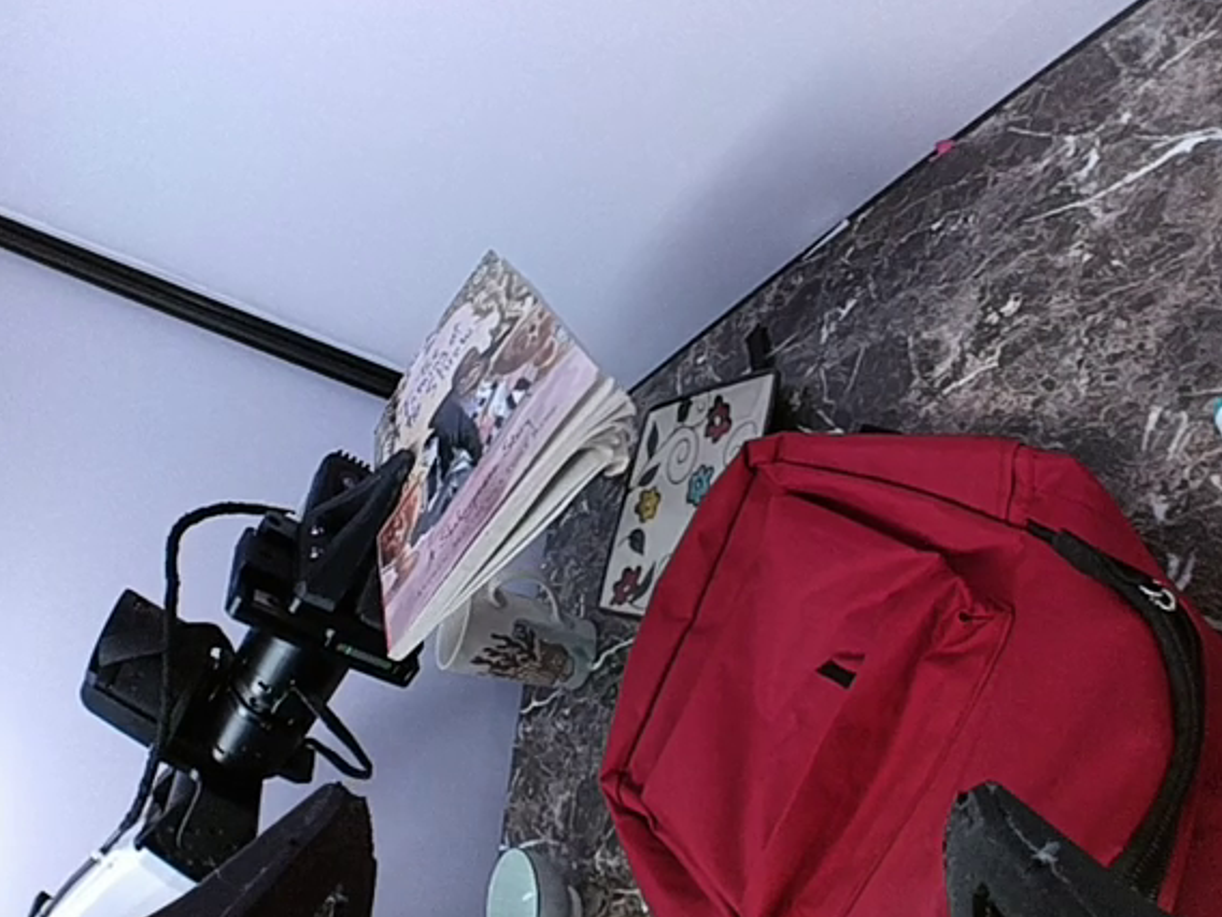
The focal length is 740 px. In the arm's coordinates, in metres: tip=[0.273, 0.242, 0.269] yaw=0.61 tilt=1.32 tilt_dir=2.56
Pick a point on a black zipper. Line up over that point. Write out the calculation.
Black zipper: at (1141, 866)
Where the gripper would land: (1112, 834)
Offset right in the image ≈ 0.006 m
Offset up in the image ≈ -0.011 m
Image right, in the arm's axes = (cos(yaw), sin(yaw)) = (cos(0.61), sin(0.61)) = (0.820, 0.573)
Image up, in the arm's axes = (-sin(yaw), cos(yaw)) = (-0.573, 0.820)
Move = offset right × image right + offset up × image up = 0.006 × (0.820, 0.573) + (-0.011) × (-0.573, 0.820) = (0.011, -0.006) m
New position = tip + move = (0.273, 0.242) + (0.011, -0.006) = (0.284, 0.236) m
Distance to move = √(0.011² + (-0.006)²) = 0.013 m
Lined up before the move (within 0.02 m)? 0.013 < 0.02, so yes
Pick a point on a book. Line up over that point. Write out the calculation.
Book: at (506, 414)
Where the gripper would land: (1112, 834)
Offset right in the image ≈ -0.110 m
Offset up in the image ≈ 0.164 m
Image right, in the arm's axes = (cos(yaw), sin(yaw)) = (cos(0.61), sin(0.61)) = (0.820, 0.573)
Image up, in the arm's axes = (-sin(yaw), cos(yaw)) = (-0.573, 0.820)
Move = offset right × image right + offset up × image up = -0.110 × (0.820, 0.573) + 0.164 × (-0.573, 0.820) = (-0.184, 0.071) m
New position = tip + move = (0.273, 0.242) + (-0.184, 0.071) = (0.089, 0.313) m
Distance to move = √((-0.184)² + 0.071²) = 0.197 m
Lined up before the move (within 0.02 m)? 0.197 ≥ 0.02, so no
